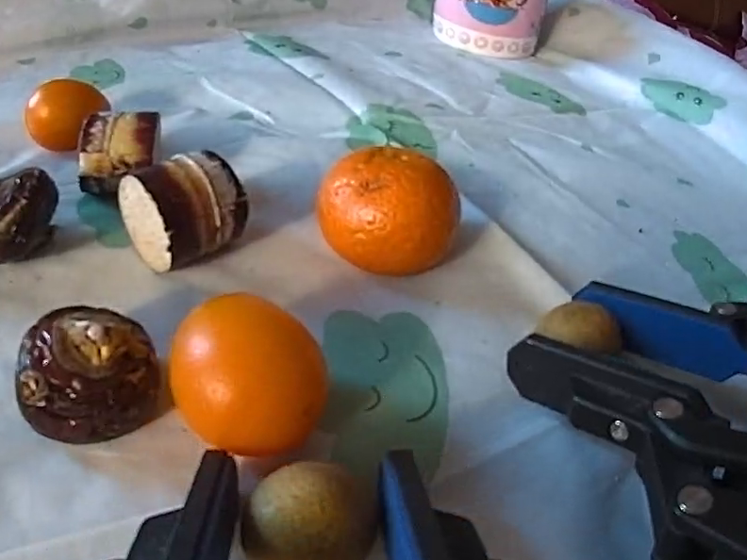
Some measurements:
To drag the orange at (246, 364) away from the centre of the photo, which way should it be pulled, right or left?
Left.
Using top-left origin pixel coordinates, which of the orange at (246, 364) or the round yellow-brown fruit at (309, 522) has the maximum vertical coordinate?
The round yellow-brown fruit.
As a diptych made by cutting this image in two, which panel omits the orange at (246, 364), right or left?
Right.
